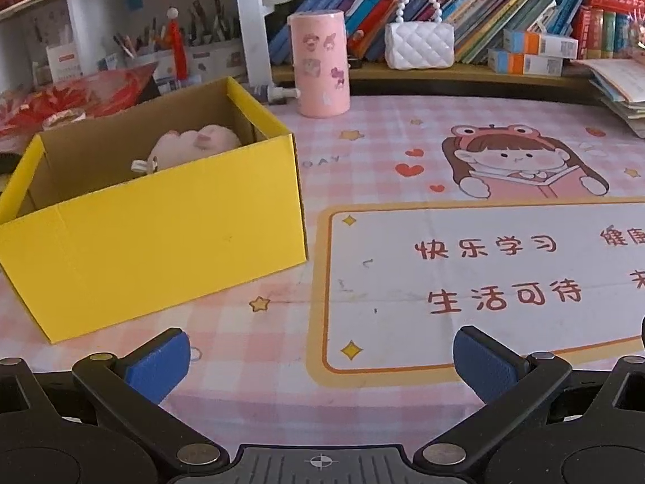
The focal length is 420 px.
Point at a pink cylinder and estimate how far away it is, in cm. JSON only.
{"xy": [320, 64], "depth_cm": 59.1}
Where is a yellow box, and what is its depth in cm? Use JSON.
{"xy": [154, 230], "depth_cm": 28.3}
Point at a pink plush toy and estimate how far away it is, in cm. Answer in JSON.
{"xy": [196, 146], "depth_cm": 38.9}
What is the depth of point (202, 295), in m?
0.334
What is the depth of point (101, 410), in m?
0.071
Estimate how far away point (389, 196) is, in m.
0.441
